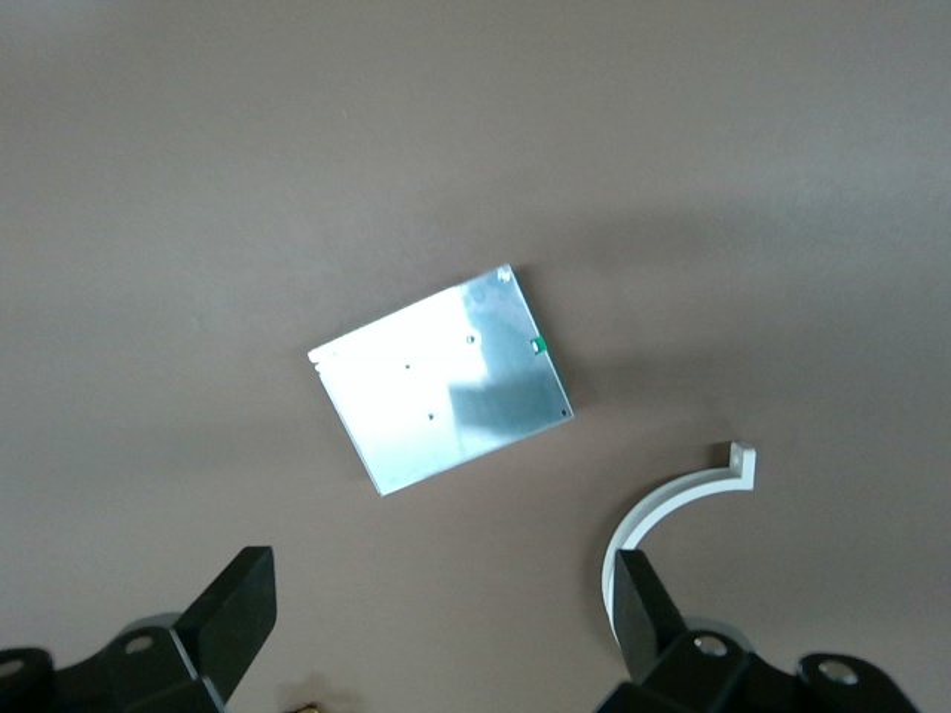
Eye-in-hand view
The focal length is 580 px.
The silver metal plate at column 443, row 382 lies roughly eighteen centimetres from the fingertips.
